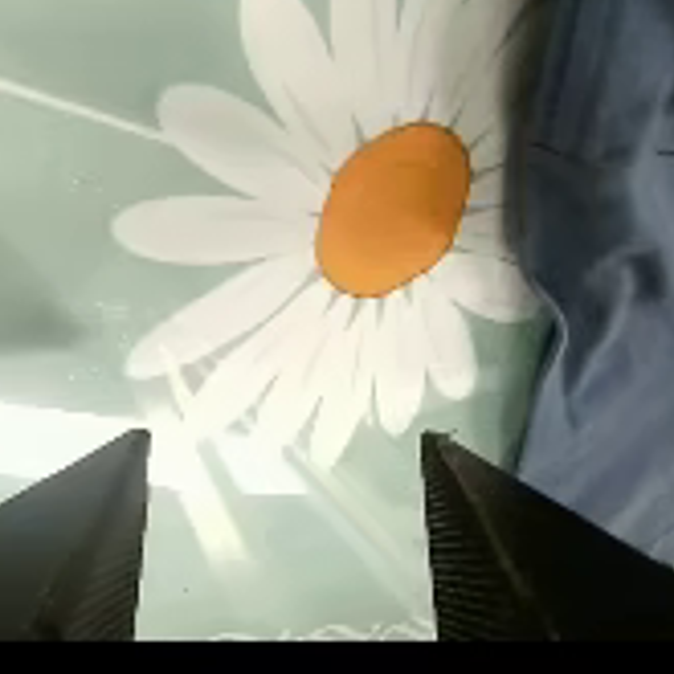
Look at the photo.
the point at (177, 353) camera distance = 0.19 metres
foreground pick, the point at (128, 95) vs the point at (267, 504) = The point at (128, 95)
3D distance between the point at (128, 95) and the point at (230, 569) = 0.12 metres
real distance the point at (112, 206) to the point at (271, 165) = 0.03 metres
